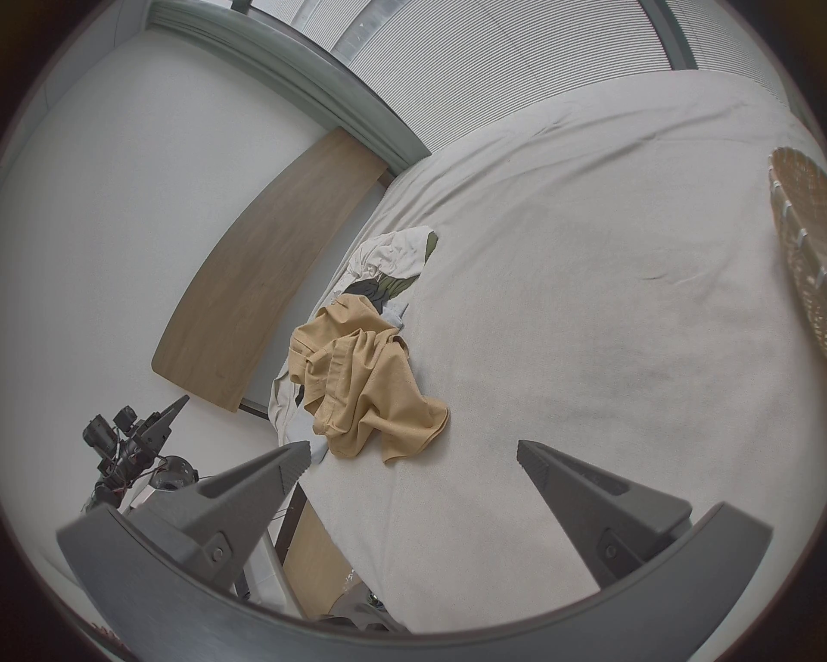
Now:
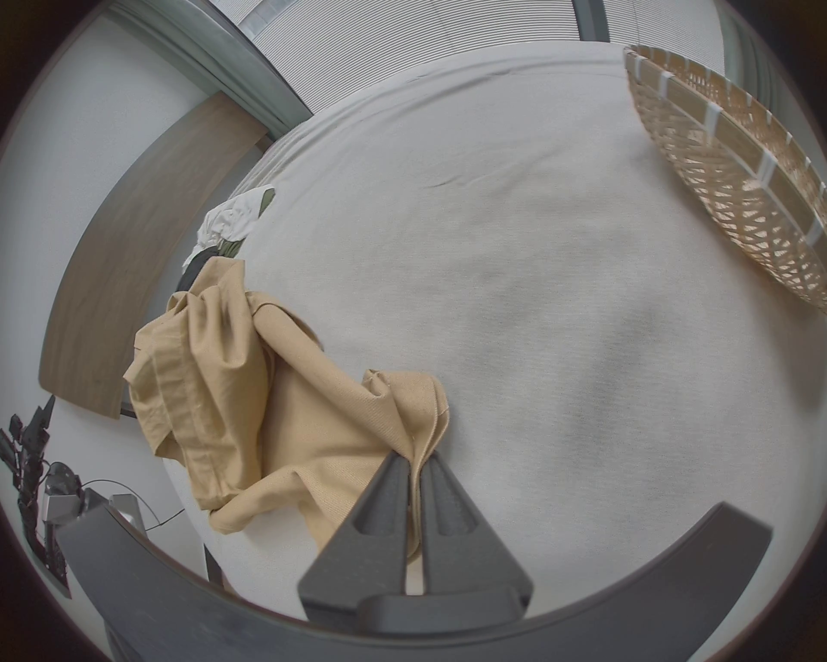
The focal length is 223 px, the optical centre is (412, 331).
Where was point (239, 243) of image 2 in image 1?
[407, 281]
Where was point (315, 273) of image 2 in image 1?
[544, 339]
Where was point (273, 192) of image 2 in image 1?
[435, 235]
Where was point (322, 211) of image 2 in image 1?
[528, 274]
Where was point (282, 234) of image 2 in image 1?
[477, 286]
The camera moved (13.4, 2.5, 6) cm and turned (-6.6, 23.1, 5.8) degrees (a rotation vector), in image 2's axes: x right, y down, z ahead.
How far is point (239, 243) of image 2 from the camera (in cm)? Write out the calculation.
Match in image 1: (407, 281)
Lens distortion: too large to triangulate
Estimated depth ≈ 36.0 cm
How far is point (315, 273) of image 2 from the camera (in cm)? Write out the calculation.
Match in image 1: (544, 339)
Lens distortion: too large to triangulate
Estimated depth ≈ 19.5 cm
